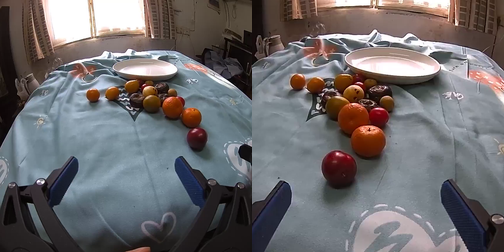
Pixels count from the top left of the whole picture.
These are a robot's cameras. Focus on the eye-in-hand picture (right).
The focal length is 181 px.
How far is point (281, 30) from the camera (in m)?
1.37
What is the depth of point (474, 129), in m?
0.27
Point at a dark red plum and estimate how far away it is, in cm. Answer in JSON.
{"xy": [339, 168], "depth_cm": 18.6}
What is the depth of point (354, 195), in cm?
18.5
